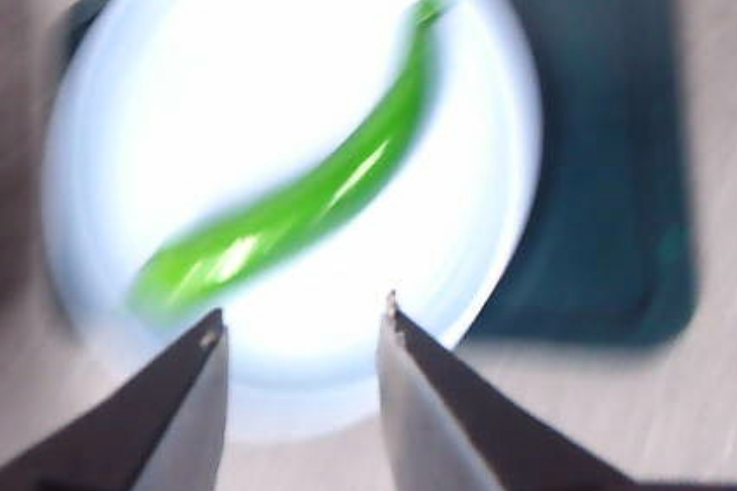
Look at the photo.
nearest fingertip candidate the plate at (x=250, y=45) vs the dark tray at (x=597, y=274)	dark tray
the pepper at (x=247, y=240) L/R of the fingertips	left
